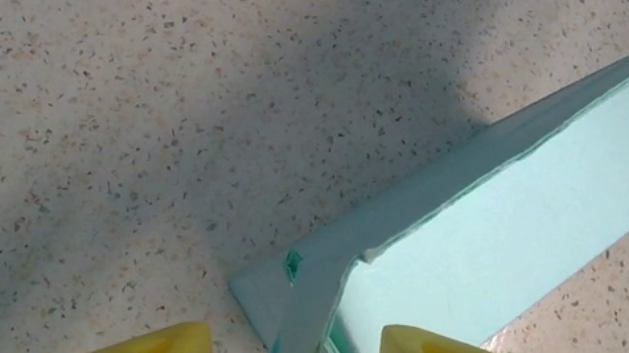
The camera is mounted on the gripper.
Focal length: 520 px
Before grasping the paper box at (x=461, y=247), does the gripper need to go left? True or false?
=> False
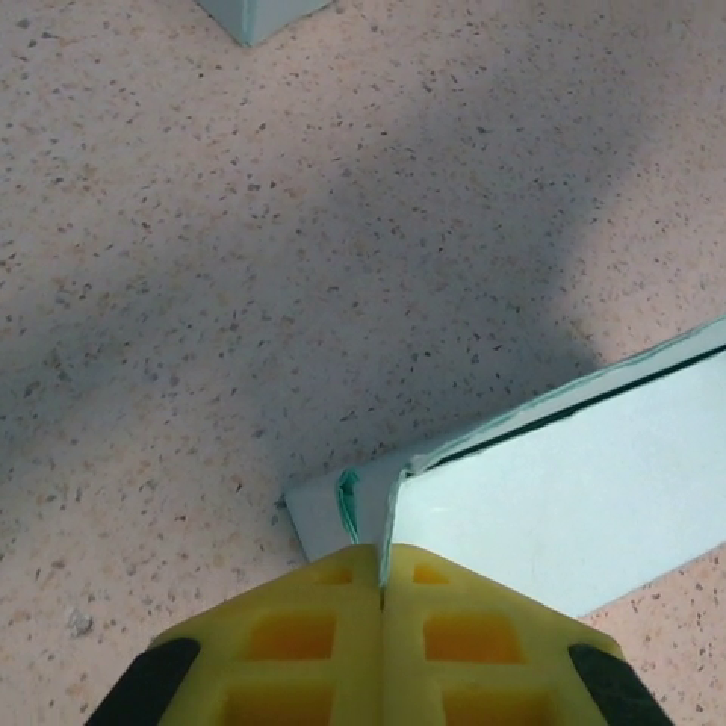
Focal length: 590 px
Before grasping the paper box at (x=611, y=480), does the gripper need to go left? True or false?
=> False
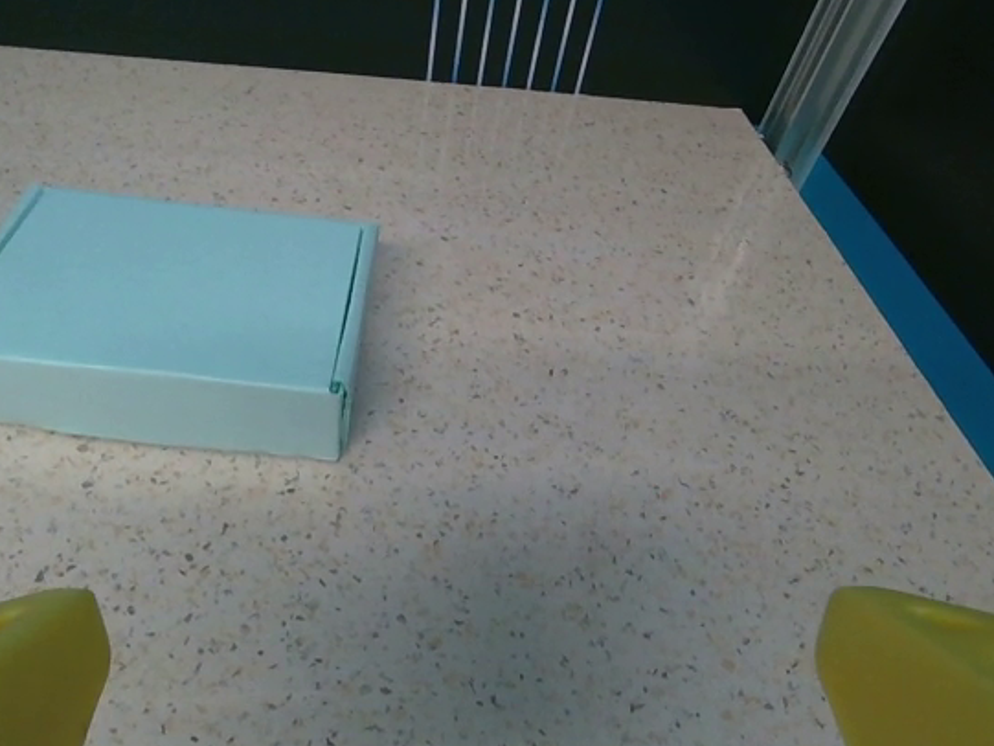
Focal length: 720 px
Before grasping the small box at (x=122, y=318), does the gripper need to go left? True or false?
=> True
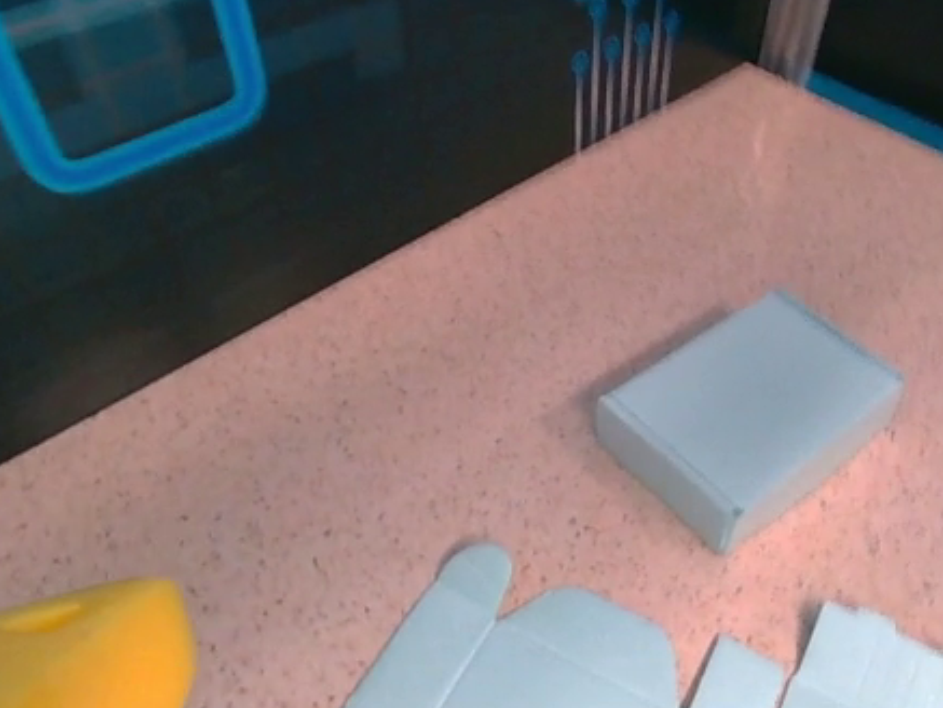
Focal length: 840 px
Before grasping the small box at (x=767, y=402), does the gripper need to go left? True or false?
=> False
